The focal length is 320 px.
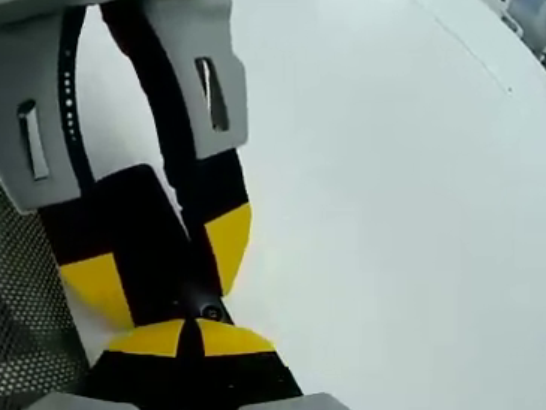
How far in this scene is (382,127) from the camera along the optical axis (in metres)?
0.237

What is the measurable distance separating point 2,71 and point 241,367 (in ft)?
0.345

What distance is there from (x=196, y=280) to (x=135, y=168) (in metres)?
0.064

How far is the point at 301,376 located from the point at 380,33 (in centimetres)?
35.0

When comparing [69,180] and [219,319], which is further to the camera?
[219,319]

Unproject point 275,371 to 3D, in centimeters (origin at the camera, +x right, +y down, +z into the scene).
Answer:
(0.3, 4.4, 7.5)

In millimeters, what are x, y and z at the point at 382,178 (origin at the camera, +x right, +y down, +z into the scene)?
(78, -17, 213)

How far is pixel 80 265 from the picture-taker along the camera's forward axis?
3.70 inches

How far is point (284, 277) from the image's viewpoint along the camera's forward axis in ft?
0.543

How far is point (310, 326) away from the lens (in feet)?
0.516

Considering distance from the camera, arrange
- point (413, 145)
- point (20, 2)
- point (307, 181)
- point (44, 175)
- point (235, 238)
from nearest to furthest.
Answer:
point (20, 2), point (44, 175), point (235, 238), point (307, 181), point (413, 145)

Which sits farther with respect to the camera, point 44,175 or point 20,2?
point 44,175

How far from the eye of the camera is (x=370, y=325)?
0.544 feet

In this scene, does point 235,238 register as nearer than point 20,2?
No

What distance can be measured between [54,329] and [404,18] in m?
0.507

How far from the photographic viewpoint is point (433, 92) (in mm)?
288

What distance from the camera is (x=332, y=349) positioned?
6.10 inches

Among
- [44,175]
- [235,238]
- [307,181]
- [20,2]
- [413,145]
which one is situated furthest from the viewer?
[413,145]

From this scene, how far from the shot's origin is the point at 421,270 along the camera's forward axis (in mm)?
190

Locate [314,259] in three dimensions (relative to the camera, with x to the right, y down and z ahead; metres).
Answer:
(0.024, 0.030, 0.174)

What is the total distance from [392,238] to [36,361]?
0.214m

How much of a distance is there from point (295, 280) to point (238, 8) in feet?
0.858

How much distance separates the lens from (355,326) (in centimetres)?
16.3
